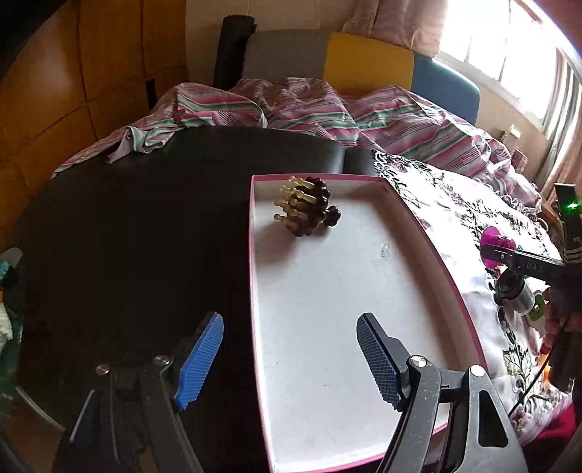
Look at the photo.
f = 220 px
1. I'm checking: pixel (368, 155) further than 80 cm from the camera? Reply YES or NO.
NO
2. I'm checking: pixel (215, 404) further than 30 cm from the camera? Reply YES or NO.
NO
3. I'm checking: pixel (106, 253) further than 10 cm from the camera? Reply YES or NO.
YES
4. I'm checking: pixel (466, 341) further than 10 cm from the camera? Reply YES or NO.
YES
